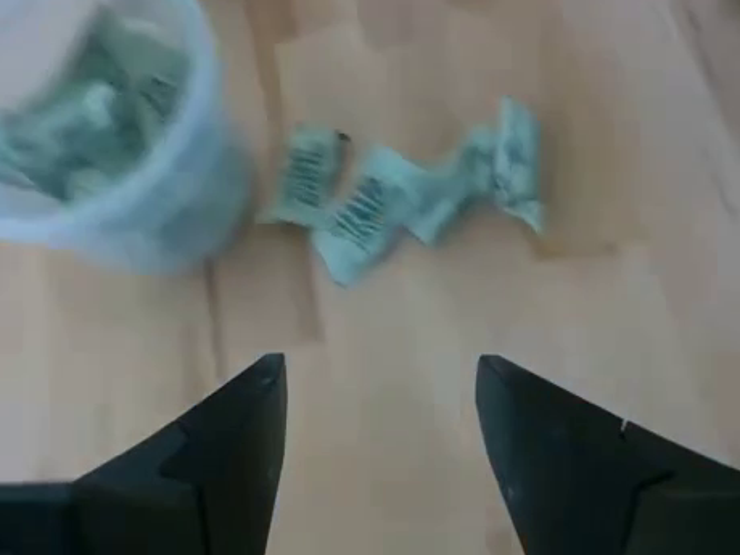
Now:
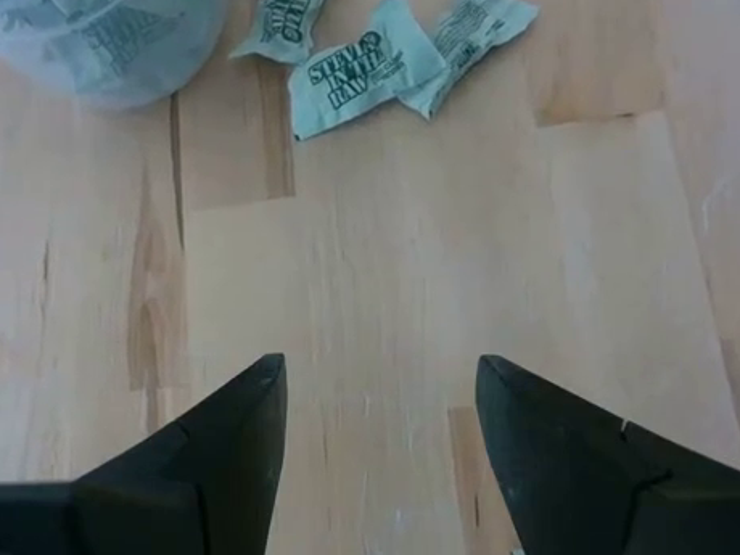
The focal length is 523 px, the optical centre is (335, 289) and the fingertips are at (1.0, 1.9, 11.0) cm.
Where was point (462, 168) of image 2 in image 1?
[470, 298]
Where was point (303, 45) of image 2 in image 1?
[322, 208]
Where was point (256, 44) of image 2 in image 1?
[280, 210]
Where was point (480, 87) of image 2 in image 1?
[481, 232]
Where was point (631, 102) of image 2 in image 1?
[613, 237]
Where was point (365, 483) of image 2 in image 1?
out of view
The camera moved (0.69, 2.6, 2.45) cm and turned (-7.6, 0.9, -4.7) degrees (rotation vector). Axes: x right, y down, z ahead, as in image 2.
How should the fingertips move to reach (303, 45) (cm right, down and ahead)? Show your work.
In image 1: (322, 208)
Lens distortion: small
With the camera's turn undone = (322, 208) rotated by (7.6, -0.9, 4.7) degrees = (323, 134)
Parallax in y = 134 - 45 = 89 px
Pixels from centre = 134 - 289 = -155 px
Depth = (focal length · move down - pixels from centre · move ahead) / parallax = (523 · 2.6 - (-155) · 2.45) / 89 = (1359.8 - (-379.75)) / 89 = 1739.55 / 89 = 19.5 cm
Right of the camera = (x - centre x) · depth / focal length = (303 - 335) · 19.5 / 523 = -1.2 cm
Down from the camera = (y - centre y) · depth / focal length = (45 - 289) · 19.5 / 523 = -9.1 cm
Offset = (right, down, depth) - fingertips = (-1.2, -9.1, 19.5) - (1.0, 1.9, 11.0) = (-2.2, -11.0, 8.5) cm
If I closed now, would that point be between the fingertips? no
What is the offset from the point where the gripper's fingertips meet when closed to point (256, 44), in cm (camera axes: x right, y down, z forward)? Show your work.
In image 1: (280, 210)
Lens distortion: small
With the camera's turn undone = (280, 210) rotated by (7.6, -0.9, 4.7) degrees = (280, 132)
Parallax in y = 132 - 44 = 88 px
Pixels from centre = 132 - 289 = -157 px
Depth = (focal length · move down - pixels from centre · move ahead) / parallax = (523 · 2.6 - (-157) · 2.45) / 88 = (1359.8 - (-384.65)) / 88 = 1744.45 / 88 = 19.8 cm
Right of the camera = (x - centre x) · depth / focal length = (256 - 335) · 19.8 / 523 = -3.0 cm
Down from the camera = (y - centre y) · depth / focal length = (44 - 289) · 19.8 / 523 = -9.3 cm
Offset = (right, down, depth) - fingertips = (-3.0, -9.3, 19.8) - (1.0, 1.9, 11.0) = (-4.0, -11.2, 8.8) cm
If I closed now, would that point be between the fingertips? no
